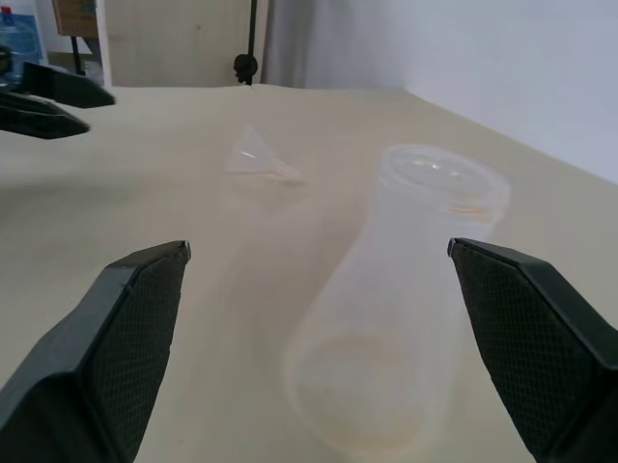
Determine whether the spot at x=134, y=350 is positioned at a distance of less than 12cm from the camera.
yes
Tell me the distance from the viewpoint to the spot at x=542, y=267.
about 7.2cm
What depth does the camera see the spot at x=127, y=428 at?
about 6.6cm
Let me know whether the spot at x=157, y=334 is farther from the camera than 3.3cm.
yes
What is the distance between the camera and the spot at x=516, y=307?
about 7.2cm
